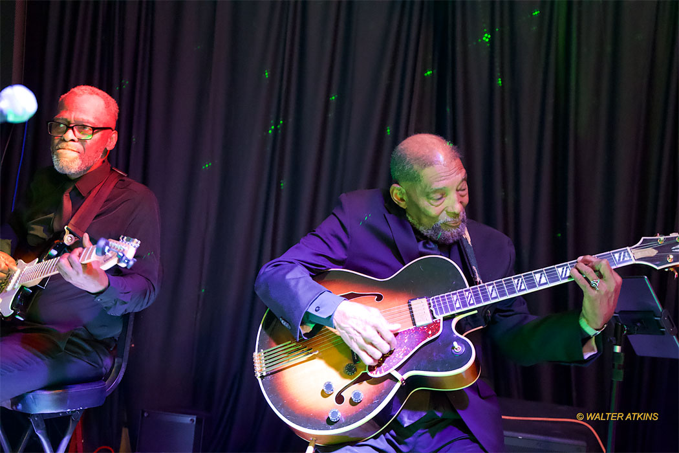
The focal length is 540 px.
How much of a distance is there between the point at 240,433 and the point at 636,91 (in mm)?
3138

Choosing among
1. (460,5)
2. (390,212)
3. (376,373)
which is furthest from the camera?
(460,5)

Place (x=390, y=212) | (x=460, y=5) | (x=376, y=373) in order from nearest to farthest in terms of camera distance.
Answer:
(x=376, y=373) < (x=390, y=212) < (x=460, y=5)

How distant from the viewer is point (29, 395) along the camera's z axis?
239 cm

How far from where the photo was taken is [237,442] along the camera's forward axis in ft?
11.1

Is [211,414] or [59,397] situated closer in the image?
[59,397]

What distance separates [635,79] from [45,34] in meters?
3.86

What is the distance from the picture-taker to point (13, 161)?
367 cm

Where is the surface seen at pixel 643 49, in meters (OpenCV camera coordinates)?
(1.75, -1.02, 3.11)

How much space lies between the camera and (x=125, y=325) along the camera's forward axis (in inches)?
107

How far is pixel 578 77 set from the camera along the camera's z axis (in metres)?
3.21

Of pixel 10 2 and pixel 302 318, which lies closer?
pixel 302 318

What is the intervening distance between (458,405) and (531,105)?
6.47ft

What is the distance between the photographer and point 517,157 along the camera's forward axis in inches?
131

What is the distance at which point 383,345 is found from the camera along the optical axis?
2078 millimetres

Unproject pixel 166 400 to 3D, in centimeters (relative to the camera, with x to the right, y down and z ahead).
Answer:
(-112, 113, 351)

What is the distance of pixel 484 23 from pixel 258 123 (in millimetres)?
1562

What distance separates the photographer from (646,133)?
312 centimetres

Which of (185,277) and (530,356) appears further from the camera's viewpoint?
(185,277)

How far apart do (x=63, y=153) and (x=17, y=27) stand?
1410 mm

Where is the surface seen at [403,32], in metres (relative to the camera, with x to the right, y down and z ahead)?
(0.41, -1.24, 3.46)

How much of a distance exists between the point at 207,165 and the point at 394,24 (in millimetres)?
1530

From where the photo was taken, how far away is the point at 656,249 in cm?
209
